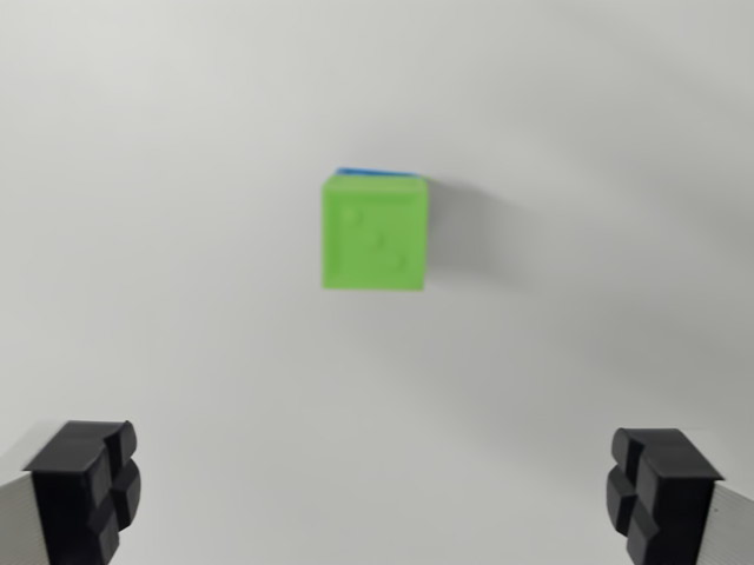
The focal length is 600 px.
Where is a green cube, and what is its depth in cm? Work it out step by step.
Pixel: (372, 211)
Edges: (323, 229), (425, 229)
Size in the image = 425 - 323 = 102 px
Actual size ≈ 5.2 cm
Depth = focal length * actual size / size in the image = 600 * 5.2 / 102 = 30.6 cm
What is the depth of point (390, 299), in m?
0.420
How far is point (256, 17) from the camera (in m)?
0.371
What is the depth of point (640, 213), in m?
0.405
